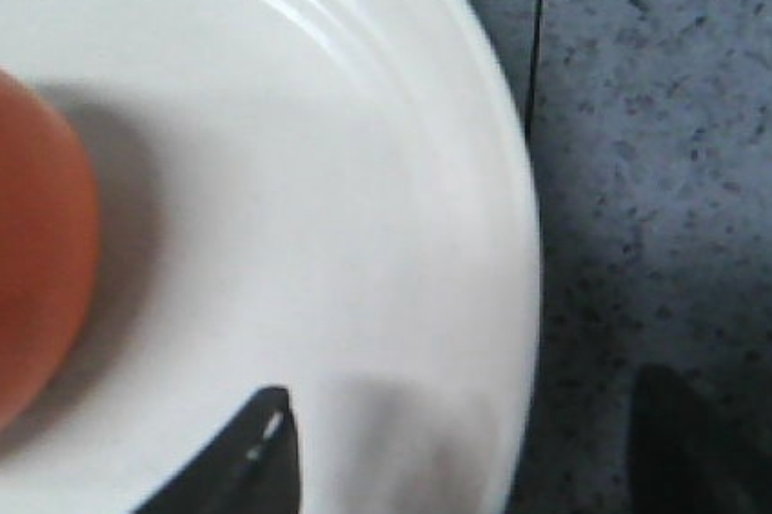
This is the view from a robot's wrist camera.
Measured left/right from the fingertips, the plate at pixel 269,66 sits 36 mm left.
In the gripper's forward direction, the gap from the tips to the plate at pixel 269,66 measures 64 mm.
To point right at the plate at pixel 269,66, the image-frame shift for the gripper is up.
